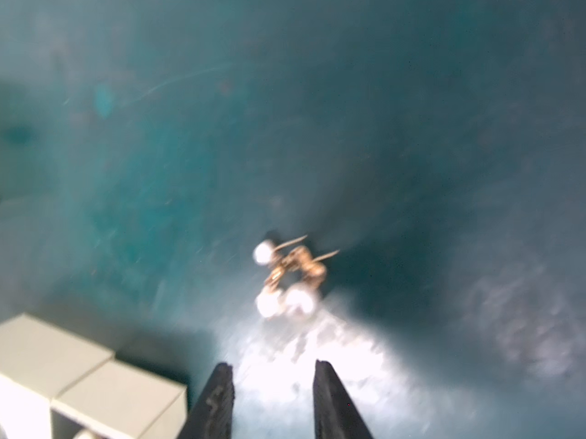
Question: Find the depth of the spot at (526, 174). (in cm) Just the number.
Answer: 9.7

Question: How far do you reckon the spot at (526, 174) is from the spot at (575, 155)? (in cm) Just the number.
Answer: 1.1

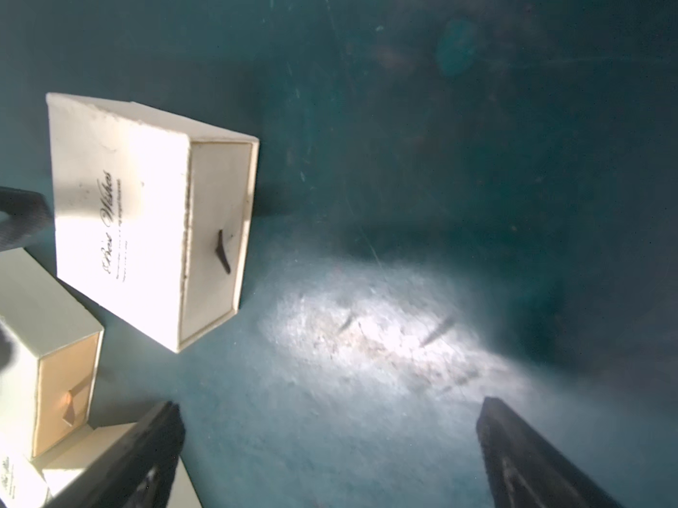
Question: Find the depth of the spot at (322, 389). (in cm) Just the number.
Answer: 14.9

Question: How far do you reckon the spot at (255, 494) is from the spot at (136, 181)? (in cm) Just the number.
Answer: 16.7

